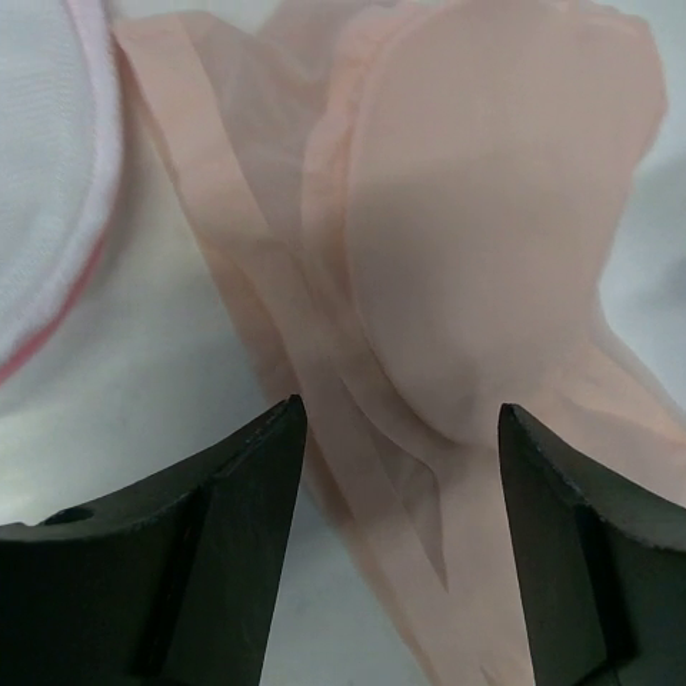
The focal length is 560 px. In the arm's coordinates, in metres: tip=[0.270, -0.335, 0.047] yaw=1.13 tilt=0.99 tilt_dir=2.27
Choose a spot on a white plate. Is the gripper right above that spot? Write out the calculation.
White plate: pixel (32, 172)
Spot straight below the gripper: (348, 400)
Offset right in the picture ~ -0.082 m
Offset up in the picture ~ 0.057 m
Picture right, in the arm's axes = (cos(yaw), sin(yaw)) = (cos(1.13), sin(1.13)) = (0.427, 0.904)
Picture up, in the arm's axes = (-sin(yaw), cos(yaw)) = (-0.904, 0.427)
Move = offset right * picture right + offset up * picture up = -0.082 * (0.427, 0.904) + 0.057 * (-0.904, 0.427) = (-0.087, -0.050) m
New position = tip + move = (0.270, -0.335) + (-0.087, -0.050) = (0.183, -0.385) m
Length of the move = sqrt((-0.087)**2 + (-0.050)**2) = 0.100 m
Lined up (within 0.02 m)? 0.100 >= 0.02, so no
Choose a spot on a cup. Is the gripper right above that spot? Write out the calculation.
Cup: pixel (482, 215)
Spot straight below the gripper: (348, 400)
Offset right in the picture ~ 0.044 m
Offset up in the picture ~ 0.062 m
Picture right, in the arm's axes = (cos(yaw), sin(yaw)) = (cos(1.13), sin(1.13)) = (0.427, 0.904)
Picture up, in the arm's axes = (-sin(yaw), cos(yaw)) = (-0.904, 0.427)
Move = offset right * picture right + offset up * picture up = 0.044 * (0.427, 0.904) + 0.062 * (-0.904, 0.427) = (-0.037, 0.066) m
New position = tip + move = (0.270, -0.335) + (-0.037, 0.066) = (0.233, -0.269) m
Length of the move = sqrt((-0.037)**2 + 0.066**2) = 0.076 m
Lined up (within 0.02 m)? 0.076 >= 0.02, so no
